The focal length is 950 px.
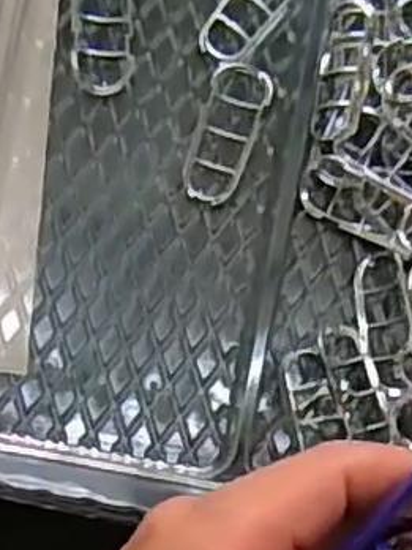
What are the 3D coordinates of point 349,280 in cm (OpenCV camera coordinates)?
(5.3, 0.3, 35.6)

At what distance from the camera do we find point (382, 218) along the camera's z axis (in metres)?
0.354

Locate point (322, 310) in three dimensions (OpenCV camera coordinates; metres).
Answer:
(0.043, 0.014, 0.355)

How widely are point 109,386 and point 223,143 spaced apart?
0.326 ft

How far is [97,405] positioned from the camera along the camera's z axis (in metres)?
0.340

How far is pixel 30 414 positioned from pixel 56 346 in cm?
2.7

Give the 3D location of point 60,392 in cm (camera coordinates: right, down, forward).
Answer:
(-5.2, 4.2, 34.1)

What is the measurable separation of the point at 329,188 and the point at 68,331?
0.359 ft

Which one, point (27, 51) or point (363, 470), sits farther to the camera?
point (27, 51)

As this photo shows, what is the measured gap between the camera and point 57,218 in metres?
0.356

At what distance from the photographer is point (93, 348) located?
13.65 inches

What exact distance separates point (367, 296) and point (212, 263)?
0.058 meters

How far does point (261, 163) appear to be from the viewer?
1.182 feet

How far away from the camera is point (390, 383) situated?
34.2 centimetres

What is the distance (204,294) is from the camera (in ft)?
1.158

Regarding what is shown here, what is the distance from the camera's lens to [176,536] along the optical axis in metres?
0.224

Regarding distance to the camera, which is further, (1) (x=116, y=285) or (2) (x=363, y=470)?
(1) (x=116, y=285)

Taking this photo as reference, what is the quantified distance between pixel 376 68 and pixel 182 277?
101 millimetres

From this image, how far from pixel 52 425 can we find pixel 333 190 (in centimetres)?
13.4

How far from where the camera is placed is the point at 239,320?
0.350 meters
